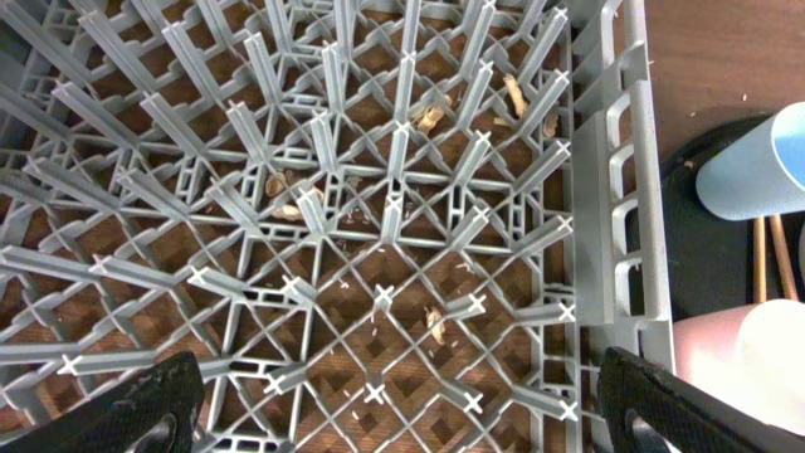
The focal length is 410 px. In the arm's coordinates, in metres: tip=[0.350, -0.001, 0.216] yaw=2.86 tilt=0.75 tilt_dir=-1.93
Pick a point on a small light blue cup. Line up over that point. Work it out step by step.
Small light blue cup: pixel (750, 180)
Where the gripper would land: (381, 357)
Offset right in the picture ≈ 0.273 m
Offset up in the picture ≈ 0.128 m
Picture right, in the arm's axes = (cos(yaw), sin(yaw)) = (cos(2.86), sin(2.86)) = (-0.961, 0.278)
Picture up, in the arm's axes = (-sin(yaw), cos(yaw)) = (-0.278, -0.961)
Move = offset right * picture right + offset up * picture up = 0.273 * (-0.961, 0.278) + 0.128 * (-0.278, -0.961) = (-0.298, -0.047) m
New position = tip + move = (0.350, -0.001) + (-0.298, -0.047) = (0.052, -0.048) m
Length of the move = sqrt((-0.298)^2 + (-0.047)^2) = 0.302 m
Lined up before moving (within 0.02 m)? 0.302 >= 0.02, so no
